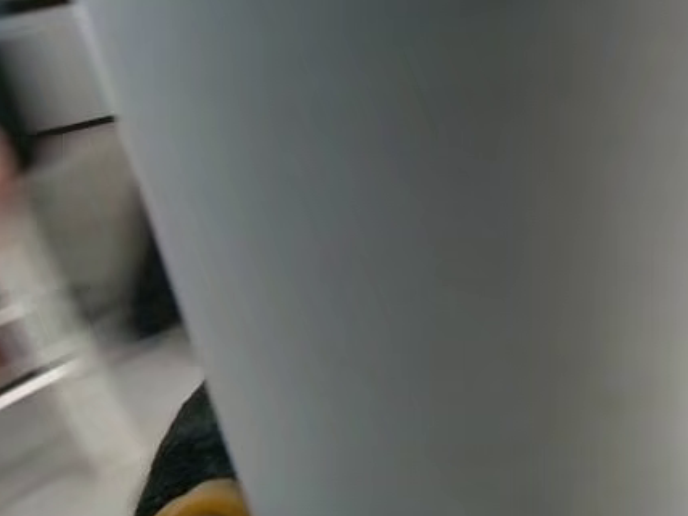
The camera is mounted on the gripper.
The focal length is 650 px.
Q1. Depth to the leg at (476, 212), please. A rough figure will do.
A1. 2 inches.

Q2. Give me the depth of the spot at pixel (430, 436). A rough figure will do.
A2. 2 inches.

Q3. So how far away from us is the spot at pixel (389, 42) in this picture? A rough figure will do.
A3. 2 inches.

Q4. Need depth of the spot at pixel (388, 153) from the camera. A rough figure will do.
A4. 2 inches.

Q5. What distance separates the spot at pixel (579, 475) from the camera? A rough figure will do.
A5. 2 inches.

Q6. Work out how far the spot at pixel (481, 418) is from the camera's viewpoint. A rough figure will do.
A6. 2 inches.

